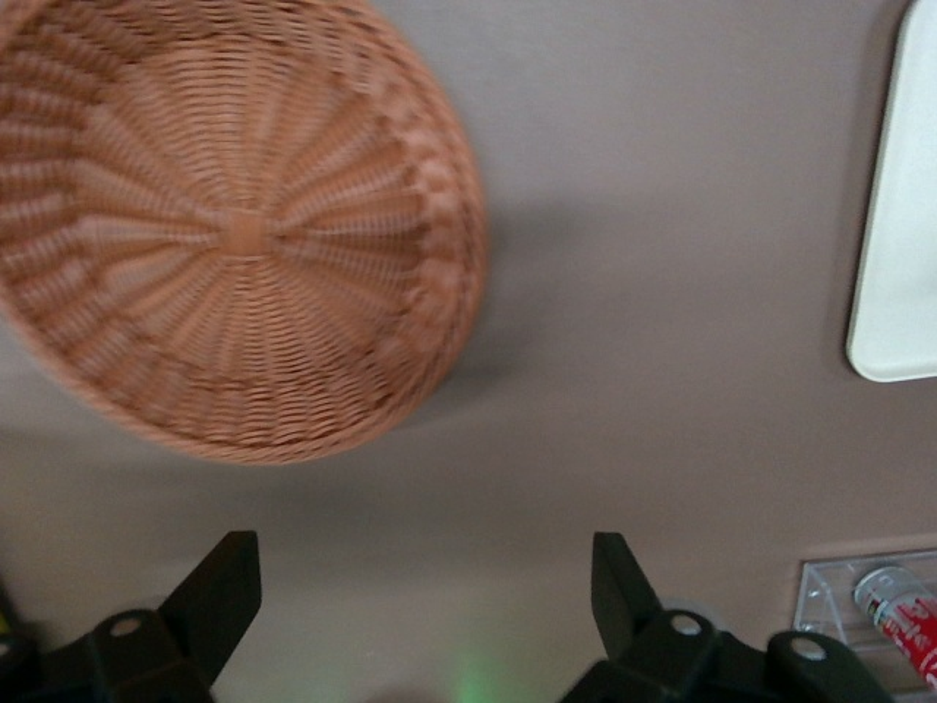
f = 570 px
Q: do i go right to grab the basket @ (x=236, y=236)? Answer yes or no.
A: no
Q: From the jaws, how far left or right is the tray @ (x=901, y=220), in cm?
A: right 30.1 centimeters
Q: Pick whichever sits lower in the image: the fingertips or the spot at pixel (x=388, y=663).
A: the spot at pixel (x=388, y=663)
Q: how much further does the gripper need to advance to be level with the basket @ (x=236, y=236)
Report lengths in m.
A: 0.215 meters
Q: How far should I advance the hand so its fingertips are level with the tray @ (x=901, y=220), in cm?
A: 23.4 centimeters
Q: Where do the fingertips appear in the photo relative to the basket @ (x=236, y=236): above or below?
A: below
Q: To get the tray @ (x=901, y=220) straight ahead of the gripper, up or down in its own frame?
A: up
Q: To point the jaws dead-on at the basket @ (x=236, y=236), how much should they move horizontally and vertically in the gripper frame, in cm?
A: left 13.6 centimeters / up 9.6 centimeters
